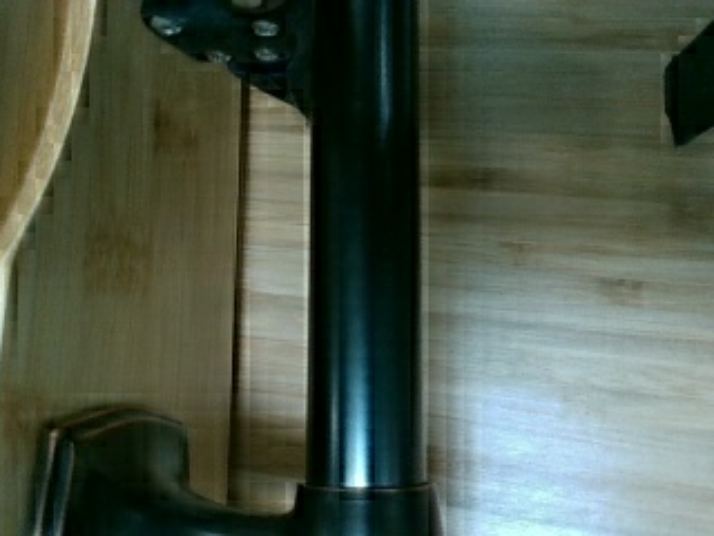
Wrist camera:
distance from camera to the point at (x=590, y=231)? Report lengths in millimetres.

193

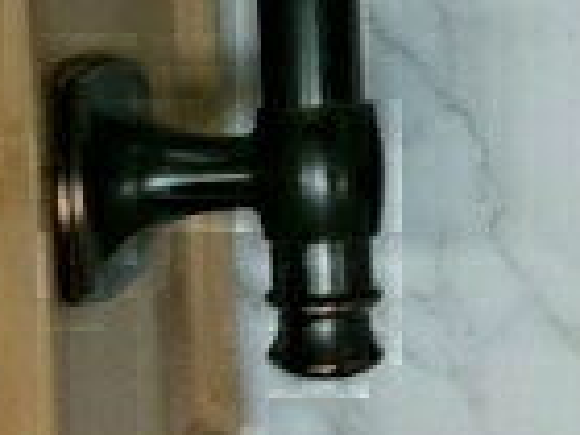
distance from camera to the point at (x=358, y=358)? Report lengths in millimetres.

266

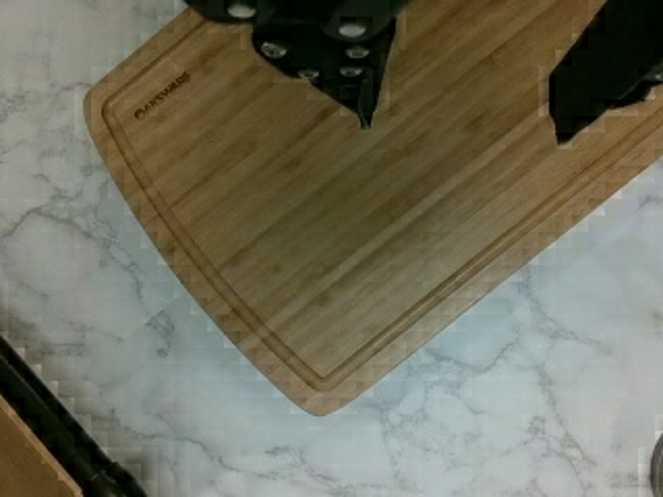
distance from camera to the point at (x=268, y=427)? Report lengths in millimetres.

447

